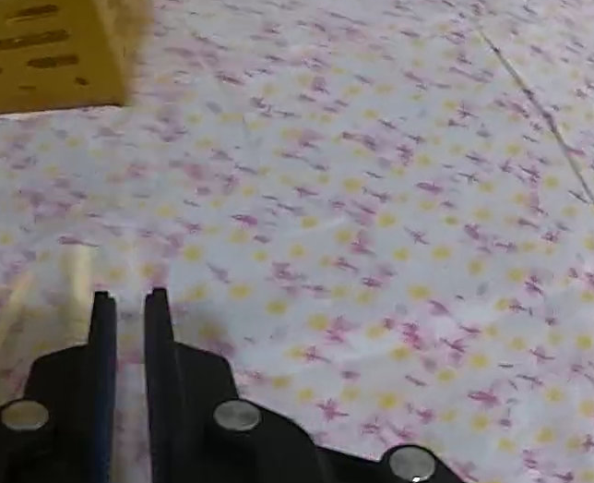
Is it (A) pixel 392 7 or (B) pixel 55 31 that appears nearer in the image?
(B) pixel 55 31

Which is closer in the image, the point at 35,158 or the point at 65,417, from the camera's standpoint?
the point at 65,417

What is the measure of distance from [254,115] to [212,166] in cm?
2.5

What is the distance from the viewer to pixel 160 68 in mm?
205

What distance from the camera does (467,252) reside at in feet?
0.515

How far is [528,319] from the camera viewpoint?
0.145 meters

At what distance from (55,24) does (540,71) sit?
177 mm

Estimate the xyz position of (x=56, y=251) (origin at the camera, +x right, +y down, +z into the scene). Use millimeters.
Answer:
(-72, 4, 160)

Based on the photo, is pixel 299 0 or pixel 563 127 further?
pixel 299 0

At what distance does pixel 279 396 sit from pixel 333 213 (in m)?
0.056

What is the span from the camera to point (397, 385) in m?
0.138

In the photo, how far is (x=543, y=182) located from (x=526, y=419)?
2.90 inches

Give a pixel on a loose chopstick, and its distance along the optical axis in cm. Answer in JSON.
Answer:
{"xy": [76, 291], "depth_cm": 15.3}

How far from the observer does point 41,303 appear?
0.151m

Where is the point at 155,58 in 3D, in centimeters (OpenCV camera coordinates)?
(-5.4, -7.1, 20.9)

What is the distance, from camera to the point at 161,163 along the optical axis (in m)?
0.178

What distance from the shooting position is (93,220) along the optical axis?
0.167m

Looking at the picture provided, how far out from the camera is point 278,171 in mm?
175
